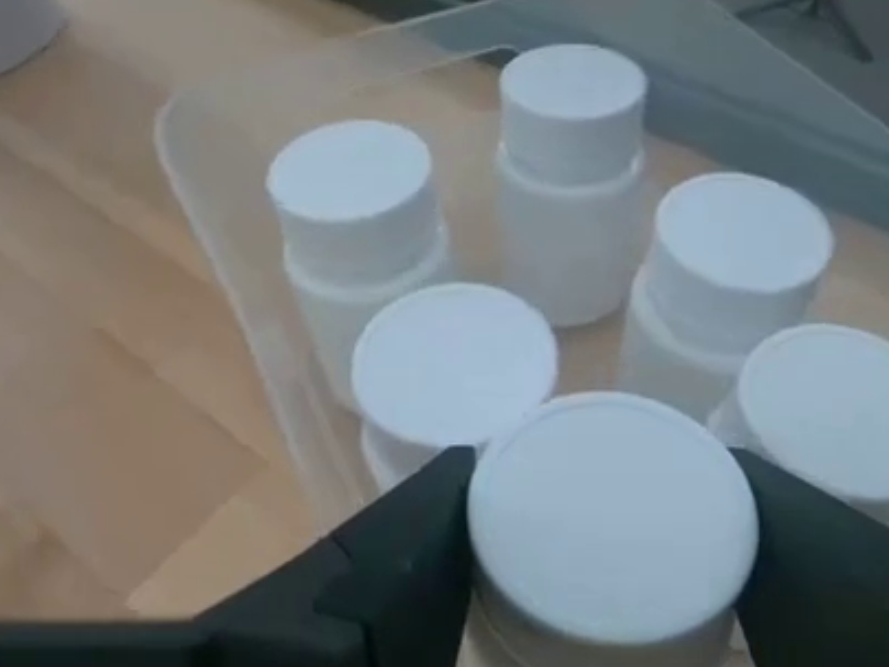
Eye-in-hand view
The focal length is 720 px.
Taking x as the pixel column, increasing rightward, which object would argmin over x return: the round cap at 348,175 or the bottle at 568,159?
Answer:
the round cap
Using column numbers that increase to the right, is the column of the white cap at 568,84 the bigger number compared with the round cap at 348,175?
Answer:
yes
